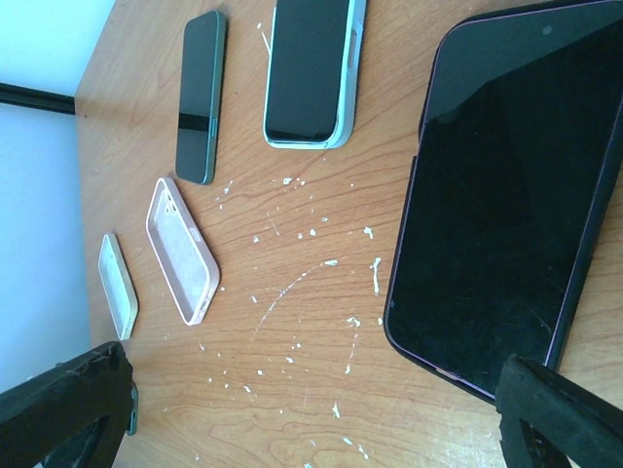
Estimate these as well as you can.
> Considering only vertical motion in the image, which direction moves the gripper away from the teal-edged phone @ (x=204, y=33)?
down
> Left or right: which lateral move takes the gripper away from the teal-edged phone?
right
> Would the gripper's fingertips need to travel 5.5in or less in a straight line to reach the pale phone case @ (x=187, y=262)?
No
